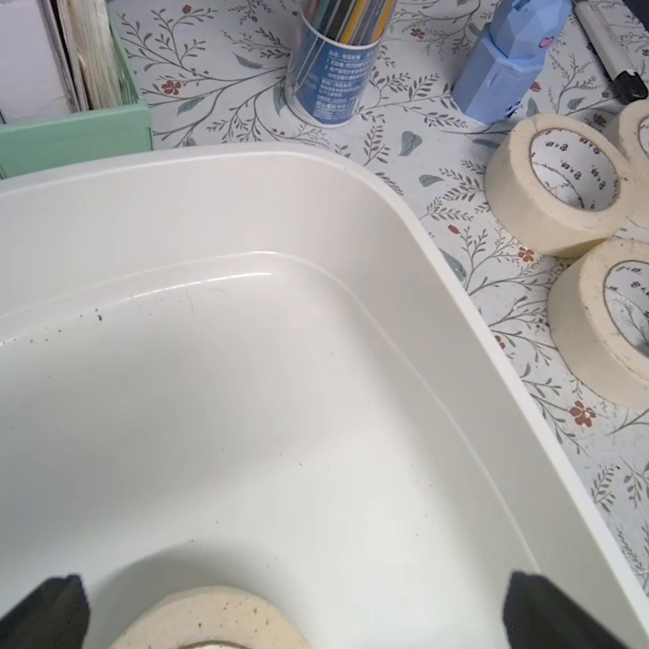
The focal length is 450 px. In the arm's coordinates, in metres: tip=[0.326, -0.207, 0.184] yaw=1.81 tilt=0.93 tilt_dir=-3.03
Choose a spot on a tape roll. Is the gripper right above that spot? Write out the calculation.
Tape roll: at (212, 616)
Going straight down, the gripper lands at: (241, 587)
Gap right in the picture ≈ -0.013 m
Gap up in the picture ≈ -0.010 m
Picture right, in the arm's axes = (cos(yaw), sin(yaw)) = (cos(1.81), sin(1.81)) = (-0.237, 0.972)
Picture up, in the arm's axes = (-sin(yaw), cos(yaw)) = (-0.972, -0.237)
Move = gap right · picture right + gap up · picture up = -0.013 · (-0.237, 0.972) + (-0.010) · (-0.972, -0.237) = (0.013, -0.010) m
New position = tip + move = (0.326, -0.207) + (0.013, -0.010) = (0.339, -0.217) m
Length of the move = √(0.013² + (-0.010)²) = 0.016 m
Lined up (within 0.02 m)? 0.016 < 0.02, so yes
